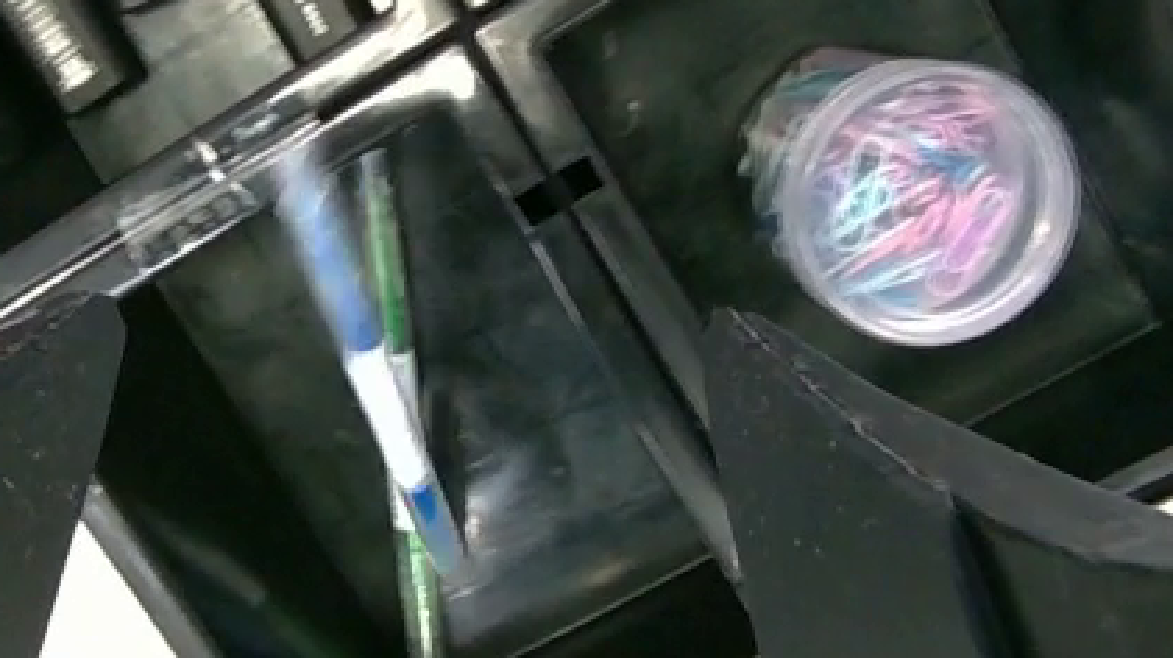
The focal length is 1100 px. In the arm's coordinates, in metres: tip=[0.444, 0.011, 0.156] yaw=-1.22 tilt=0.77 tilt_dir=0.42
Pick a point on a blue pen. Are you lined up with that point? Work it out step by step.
Blue pen: at (310, 210)
Spot straight below the gripper: (460, 208)
Offset right in the image ≈ -0.025 m
Offset up in the image ≈ 0.008 m
Image right, in the arm's axes = (cos(yaw), sin(yaw)) = (cos(-1.22), sin(-1.22)) = (0.344, -0.939)
Image up, in the arm's axes = (-sin(yaw), cos(yaw)) = (0.939, 0.344)
Move = offset right × image right + offset up × image up = -0.025 × (0.344, -0.939) + 0.008 × (0.939, 0.344) = (-0.001, 0.026) m
Goal = tip + move = (0.444, 0.011) + (-0.001, 0.026) = (0.443, 0.037) m
Distance to move = √((-0.001)² + 0.026²) = 0.026 m
Lined up (within 0.02 m)? 0.026 ≥ 0.02, so no
